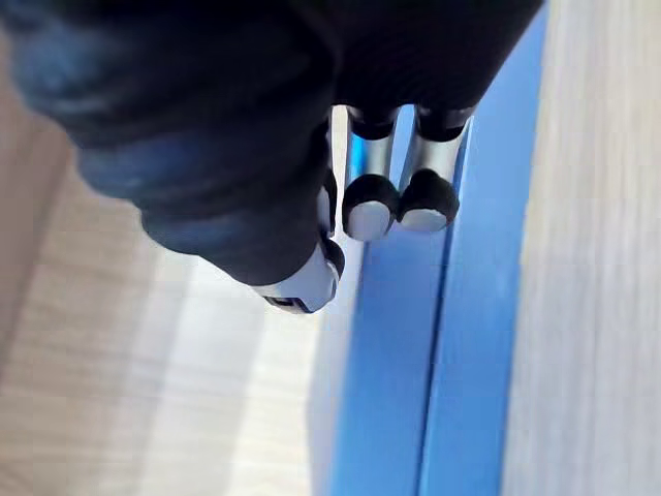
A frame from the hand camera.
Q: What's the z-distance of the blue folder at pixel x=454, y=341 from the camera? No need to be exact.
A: 15 cm
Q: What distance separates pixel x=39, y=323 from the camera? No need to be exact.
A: 30 cm
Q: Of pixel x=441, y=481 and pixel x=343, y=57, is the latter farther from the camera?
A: no
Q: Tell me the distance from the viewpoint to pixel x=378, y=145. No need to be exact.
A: 11 cm
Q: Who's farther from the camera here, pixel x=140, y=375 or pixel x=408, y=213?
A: pixel x=140, y=375
